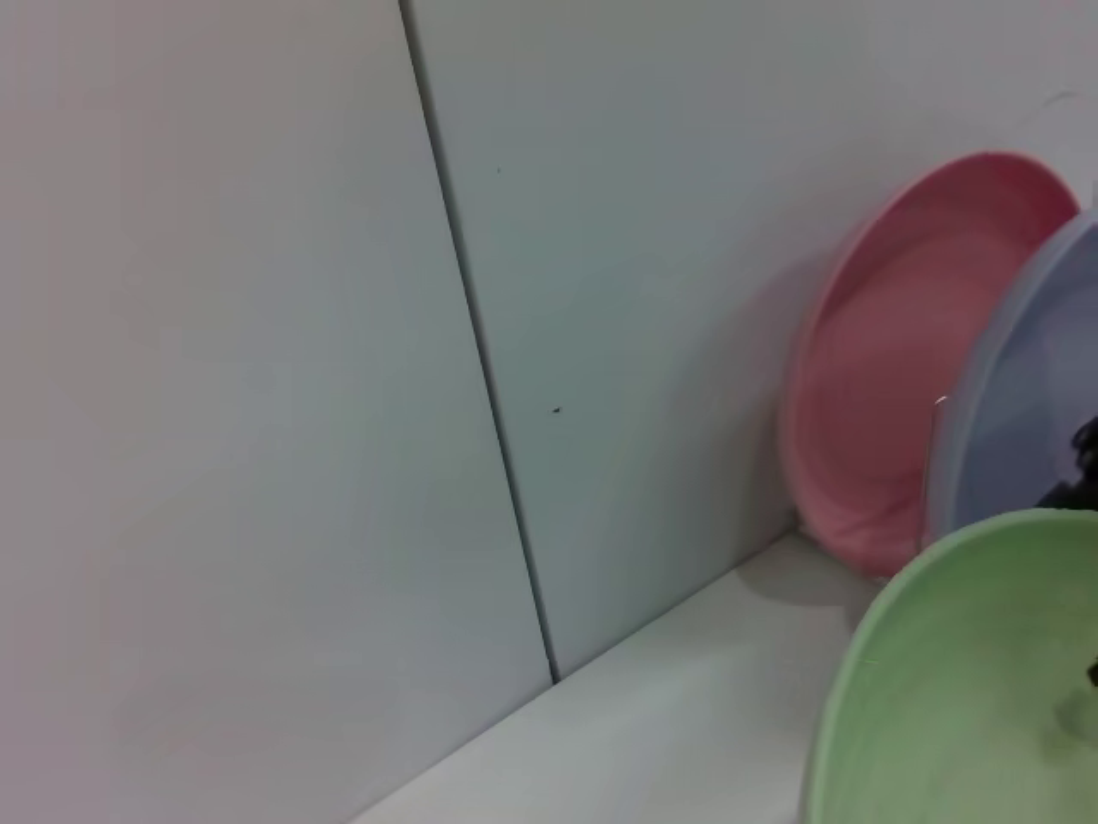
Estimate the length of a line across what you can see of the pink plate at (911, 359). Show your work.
True size ≈ 18.3 cm
Edge pixels: (814, 536), (996, 153)
Size in pixels = sqrt((996 - 814)^2 + (536 - 153)^2) = 424 px
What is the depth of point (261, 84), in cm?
31.7
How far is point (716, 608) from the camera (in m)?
0.514
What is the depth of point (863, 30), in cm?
45.3
